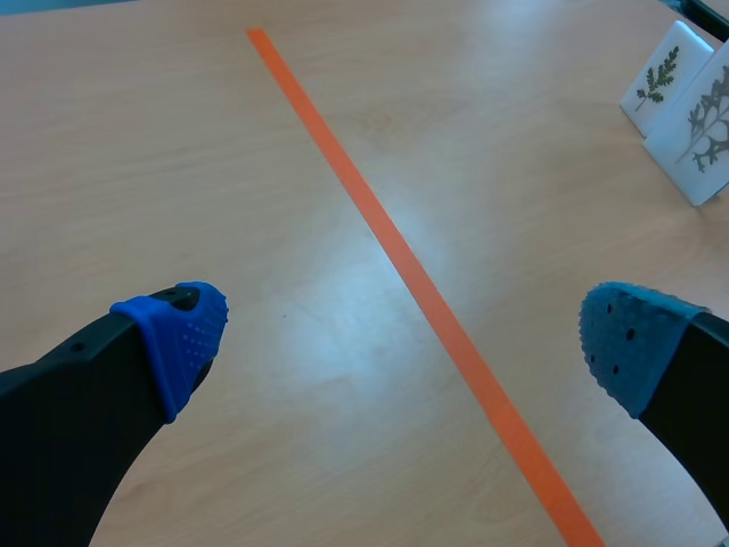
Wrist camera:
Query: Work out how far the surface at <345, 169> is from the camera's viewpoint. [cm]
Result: The camera is 37.4 centimeters from the surface at <345, 169>.
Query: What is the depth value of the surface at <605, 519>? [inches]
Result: It's roughly 10.1 inches from the lens.
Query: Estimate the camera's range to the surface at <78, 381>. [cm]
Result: That's 7.0 centimeters.
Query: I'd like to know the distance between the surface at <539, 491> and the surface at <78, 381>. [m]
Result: Somewhere around 0.263 meters.
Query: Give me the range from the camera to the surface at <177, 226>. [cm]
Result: It's about 32.9 centimeters away.
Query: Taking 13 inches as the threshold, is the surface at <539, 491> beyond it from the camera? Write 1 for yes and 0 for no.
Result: 0
